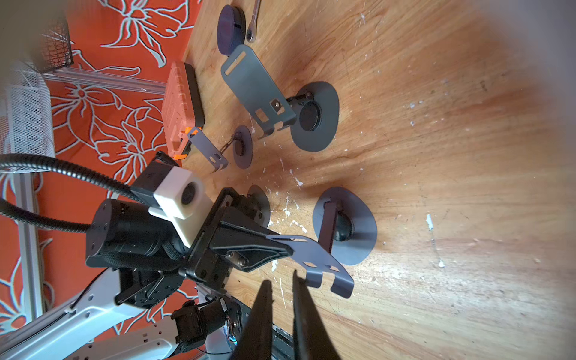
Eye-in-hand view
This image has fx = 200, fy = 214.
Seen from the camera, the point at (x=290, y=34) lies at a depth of 11 inches.
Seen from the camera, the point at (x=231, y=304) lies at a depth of 21 inches.
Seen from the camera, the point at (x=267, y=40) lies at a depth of 13 inches.
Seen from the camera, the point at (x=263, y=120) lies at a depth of 9 inches.
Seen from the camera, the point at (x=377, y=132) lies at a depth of 8 inches.
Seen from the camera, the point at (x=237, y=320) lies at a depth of 20 inches.
